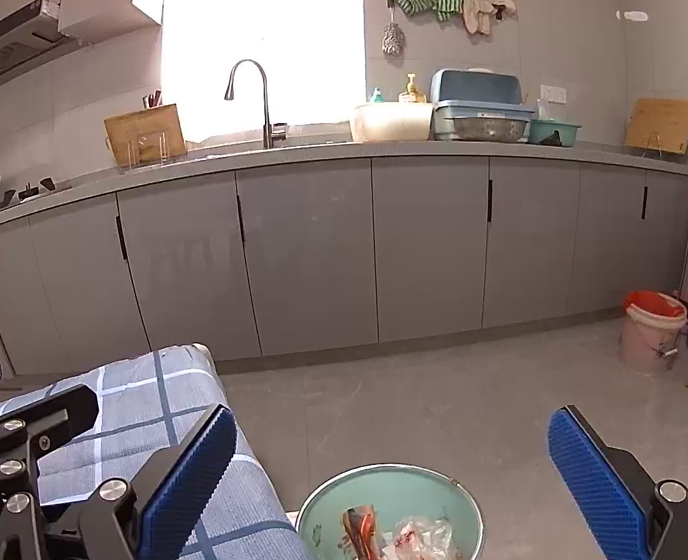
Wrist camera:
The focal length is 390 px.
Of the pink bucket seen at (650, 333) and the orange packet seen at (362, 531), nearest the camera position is the orange packet.
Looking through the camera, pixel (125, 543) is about 0.05m away.
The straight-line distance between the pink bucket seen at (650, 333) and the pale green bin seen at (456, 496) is 1.12m.
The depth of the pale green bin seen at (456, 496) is 0.43m.
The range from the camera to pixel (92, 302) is 1.23m.
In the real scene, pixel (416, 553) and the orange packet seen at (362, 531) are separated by 0.07m, point to point.
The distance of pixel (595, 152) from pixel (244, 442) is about 1.50m.
